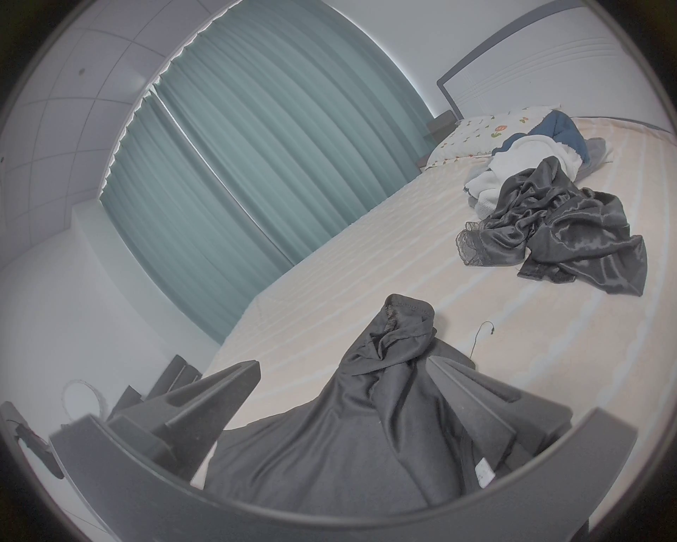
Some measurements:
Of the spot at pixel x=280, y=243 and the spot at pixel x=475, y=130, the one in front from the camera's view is the spot at pixel x=475, y=130.
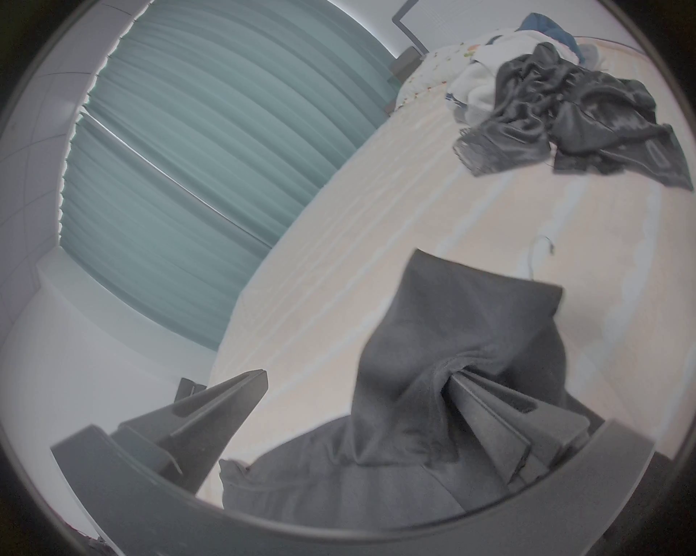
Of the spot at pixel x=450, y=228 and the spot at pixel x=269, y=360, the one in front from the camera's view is the spot at pixel x=450, y=228.
